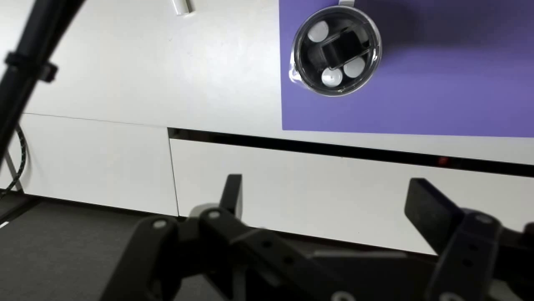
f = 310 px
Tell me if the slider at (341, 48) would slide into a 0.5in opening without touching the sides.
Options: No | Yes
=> No
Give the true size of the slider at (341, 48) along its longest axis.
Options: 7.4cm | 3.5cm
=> 3.5cm
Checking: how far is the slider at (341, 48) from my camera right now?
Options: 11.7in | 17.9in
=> 11.7in
